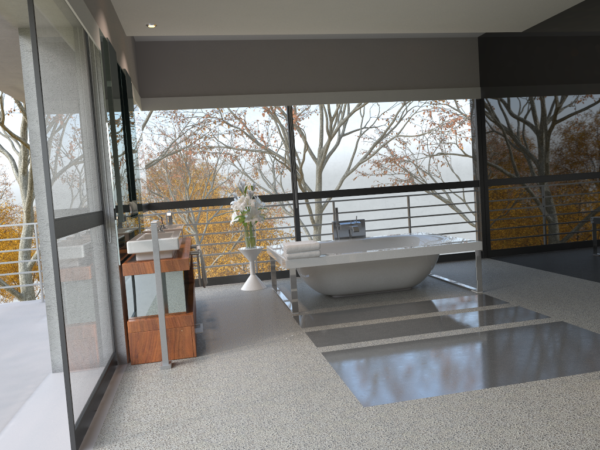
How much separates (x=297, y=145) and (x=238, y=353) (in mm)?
5132

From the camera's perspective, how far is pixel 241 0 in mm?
4476

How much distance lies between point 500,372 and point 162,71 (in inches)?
198

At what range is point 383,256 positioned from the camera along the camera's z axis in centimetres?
488

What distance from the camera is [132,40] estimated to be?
582 centimetres

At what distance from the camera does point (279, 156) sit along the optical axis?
19.8m

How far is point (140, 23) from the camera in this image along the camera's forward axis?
4.89 metres

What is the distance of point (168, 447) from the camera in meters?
2.38

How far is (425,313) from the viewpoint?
14.6 feet

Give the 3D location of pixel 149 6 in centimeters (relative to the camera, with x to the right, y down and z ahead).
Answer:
(-129, -183, 446)

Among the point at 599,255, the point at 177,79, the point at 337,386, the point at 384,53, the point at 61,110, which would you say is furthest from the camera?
the point at 384,53

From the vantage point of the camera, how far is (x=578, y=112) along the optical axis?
17.3ft

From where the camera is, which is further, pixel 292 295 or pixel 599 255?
pixel 599 255

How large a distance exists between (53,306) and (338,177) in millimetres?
5469

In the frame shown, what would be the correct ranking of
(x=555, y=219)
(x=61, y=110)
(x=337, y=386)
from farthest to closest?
(x=555, y=219) > (x=61, y=110) > (x=337, y=386)

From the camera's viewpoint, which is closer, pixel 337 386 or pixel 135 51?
pixel 337 386

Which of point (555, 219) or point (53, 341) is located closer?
point (53, 341)

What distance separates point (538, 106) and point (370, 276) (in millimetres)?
2814

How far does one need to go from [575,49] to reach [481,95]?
5.84 ft

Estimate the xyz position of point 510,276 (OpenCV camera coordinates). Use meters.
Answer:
(2.34, 0.63, 5.78)

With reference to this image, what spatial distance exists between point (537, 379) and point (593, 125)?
3.27 m

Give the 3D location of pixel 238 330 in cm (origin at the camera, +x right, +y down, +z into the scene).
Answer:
(-51, 92, 433)

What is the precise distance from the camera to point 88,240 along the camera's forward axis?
3.87 m
